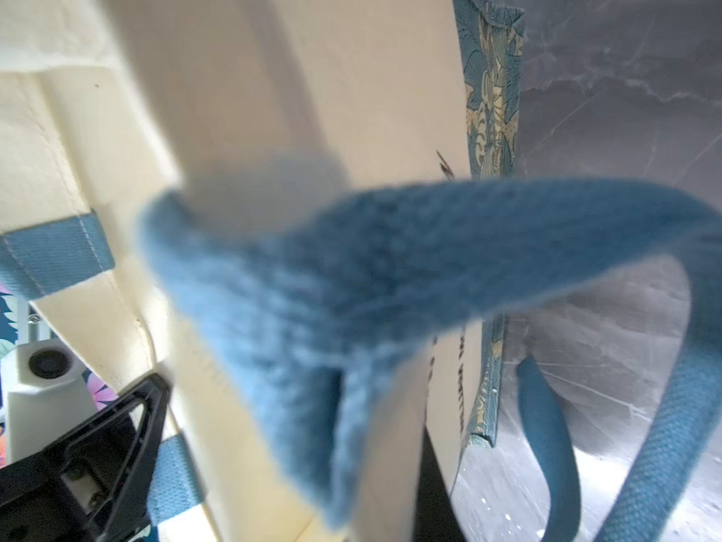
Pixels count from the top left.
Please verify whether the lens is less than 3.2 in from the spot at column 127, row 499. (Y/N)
N.
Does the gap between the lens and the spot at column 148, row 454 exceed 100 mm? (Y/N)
Y.
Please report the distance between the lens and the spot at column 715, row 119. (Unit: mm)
157 mm.
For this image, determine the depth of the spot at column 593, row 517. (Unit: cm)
21.6 cm.
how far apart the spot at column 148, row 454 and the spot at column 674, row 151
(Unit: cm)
36.8 cm.
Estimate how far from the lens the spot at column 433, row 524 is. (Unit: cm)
5.9 cm.
